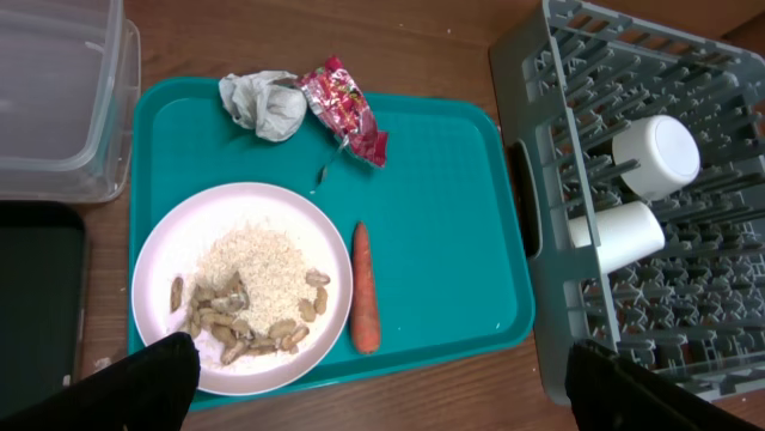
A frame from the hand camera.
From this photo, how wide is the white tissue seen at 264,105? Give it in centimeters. 7.6 cm
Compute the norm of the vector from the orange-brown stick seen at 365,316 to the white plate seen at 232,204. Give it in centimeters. 16.4 cm
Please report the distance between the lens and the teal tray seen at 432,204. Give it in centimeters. 46.1 cm
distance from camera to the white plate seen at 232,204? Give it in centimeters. 36.4 cm
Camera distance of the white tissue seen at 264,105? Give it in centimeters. 35.9 cm
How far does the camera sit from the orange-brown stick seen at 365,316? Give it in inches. 14.7 in
